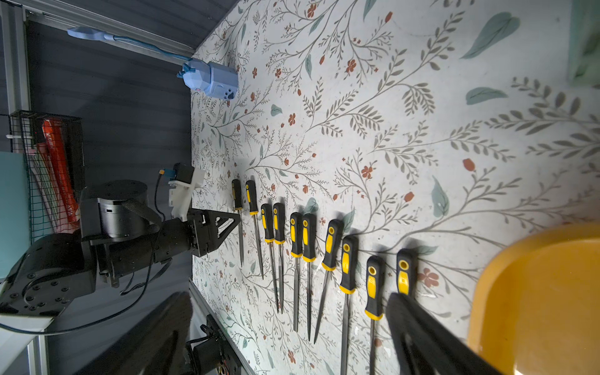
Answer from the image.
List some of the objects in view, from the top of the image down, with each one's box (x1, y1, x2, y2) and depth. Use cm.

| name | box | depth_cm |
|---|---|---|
| red plastic package | [42, 119, 79, 222] | 42.1 |
| black yellow handled file | [245, 180, 258, 215] | 40.4 |
| black yellow handled file | [273, 202, 286, 244] | 33.5 |
| black yellow handled file | [261, 203, 274, 243] | 36.2 |
| black yellow handled file | [290, 212, 303, 258] | 30.1 |
| black yellow handled file | [302, 213, 317, 262] | 28.2 |
| black yellow handled file | [322, 219, 344, 271] | 25.0 |
| black yellow handled file | [340, 235, 358, 294] | 23.5 |
| black yellow handled file | [396, 248, 418, 298] | 18.8 |
| black yellow handled file | [365, 255, 385, 321] | 21.0 |

